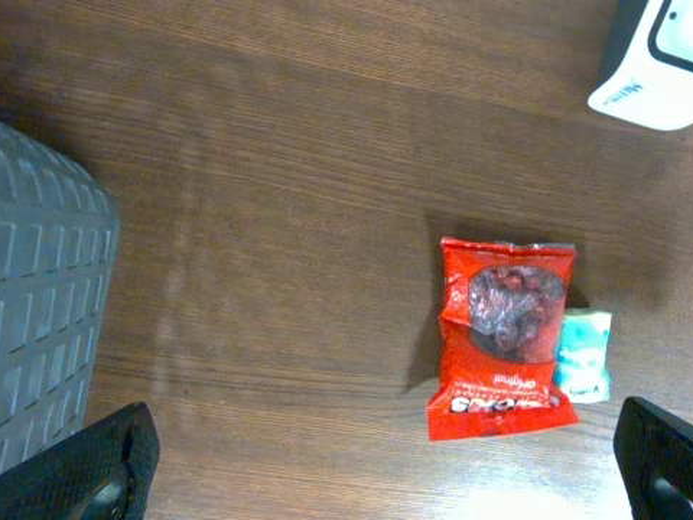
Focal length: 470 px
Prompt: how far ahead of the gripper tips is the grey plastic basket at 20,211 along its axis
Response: 124mm

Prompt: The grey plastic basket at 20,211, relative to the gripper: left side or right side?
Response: Left

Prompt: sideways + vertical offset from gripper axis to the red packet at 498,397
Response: Right: 84mm, down: 184mm

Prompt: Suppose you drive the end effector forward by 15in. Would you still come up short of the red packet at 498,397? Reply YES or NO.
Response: NO

